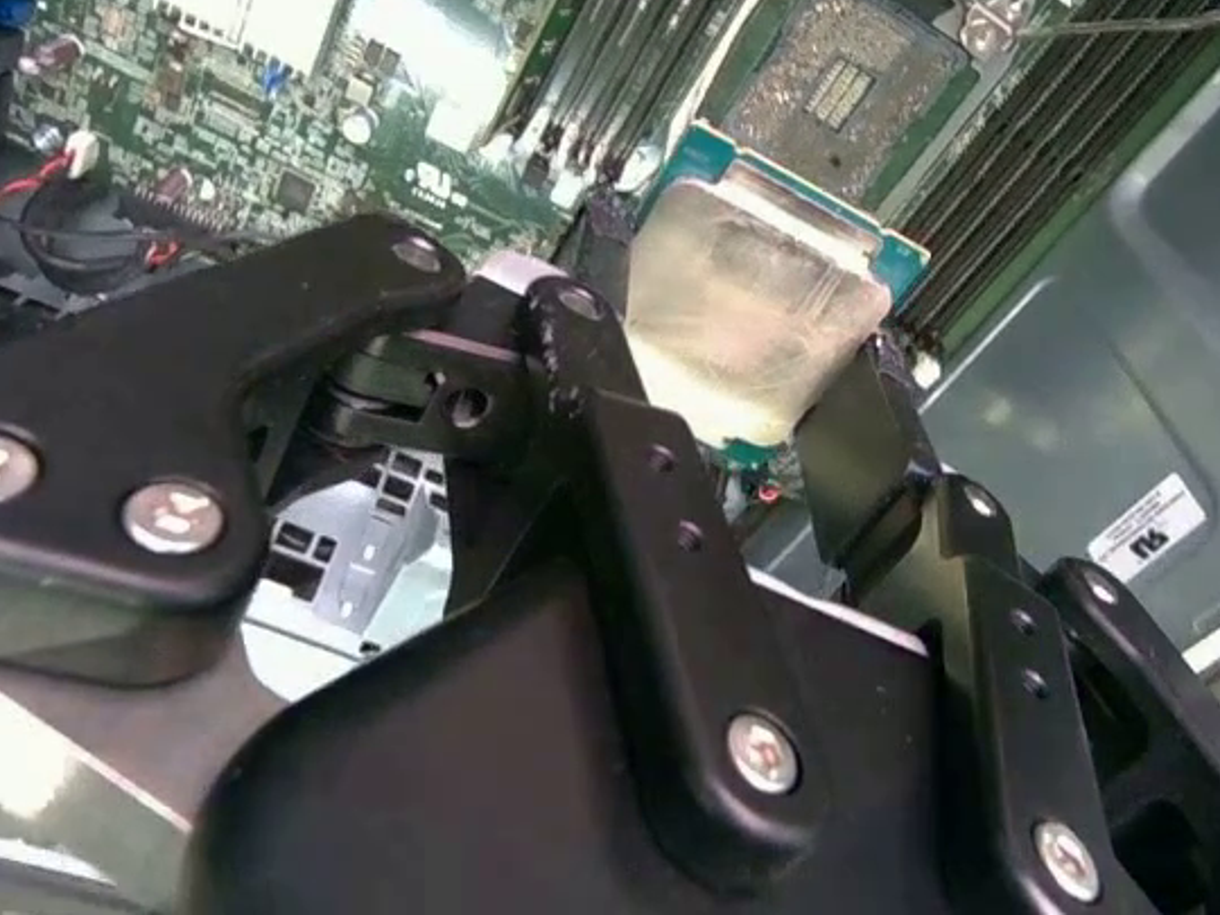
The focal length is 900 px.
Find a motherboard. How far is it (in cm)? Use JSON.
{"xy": [509, 39], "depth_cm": 25.7}
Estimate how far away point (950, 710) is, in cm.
8.3
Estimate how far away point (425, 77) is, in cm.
26.4
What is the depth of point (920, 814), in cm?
7.2
